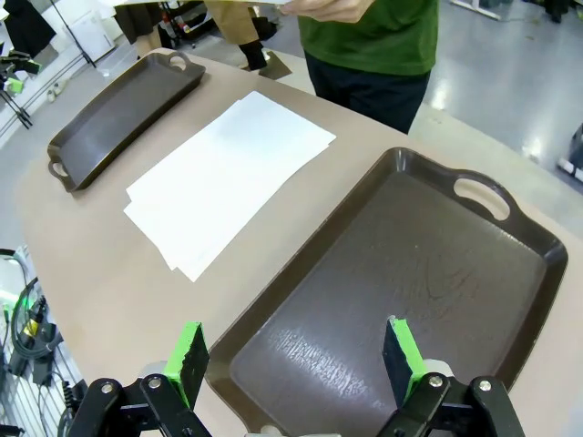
Input: In this image, which is closer: the spot at pixel (x=552, y=272) or the spot at pixel (x=56, y=114)? Answer in a sentence.
Output: Between the spot at pixel (x=552, y=272) and the spot at pixel (x=56, y=114), the lens is nearest to the spot at pixel (x=552, y=272).
Input: what is distance between the spot at pixel (x=408, y=49) and the spot at pixel (x=220, y=410)
Answer in a sentence.
Output: The vector from the spot at pixel (x=408, y=49) to the spot at pixel (x=220, y=410) has a length of 65.5 centimeters.
Input: Is it the spot at pixel (x=360, y=224) or the spot at pixel (x=220, y=410) that's farther from the camera? Answer in a sentence.
Output: Of the spot at pixel (x=360, y=224) and the spot at pixel (x=220, y=410), the camera is farther from the spot at pixel (x=360, y=224).
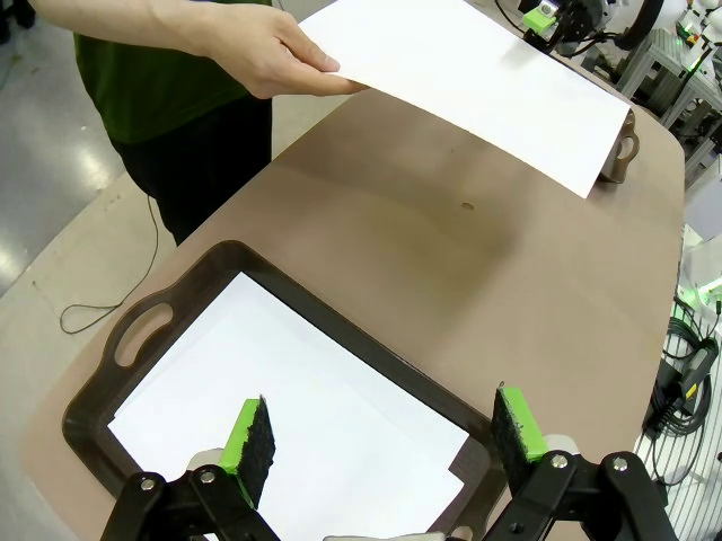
Input: In this image, which is closer: the spot at pixel (x=195, y=326) or the spot at pixel (x=669, y=106)? Answer in a sentence.
Output: Between the spot at pixel (x=195, y=326) and the spot at pixel (x=669, y=106), the lens is nearest to the spot at pixel (x=195, y=326).
Input: what is distance between the spot at pixel (x=623, y=239) and the spot at pixel (x=563, y=79)
Answer in a sentence.
Output: The vector from the spot at pixel (x=623, y=239) to the spot at pixel (x=563, y=79) has a length of 33.4 centimeters.
Input: Is it the spot at pixel (x=266, y=353) or the spot at pixel (x=463, y=40) that's farther from the camera? Answer in a sentence.
Output: Of the spot at pixel (x=266, y=353) and the spot at pixel (x=463, y=40), the camera is farther from the spot at pixel (x=266, y=353).
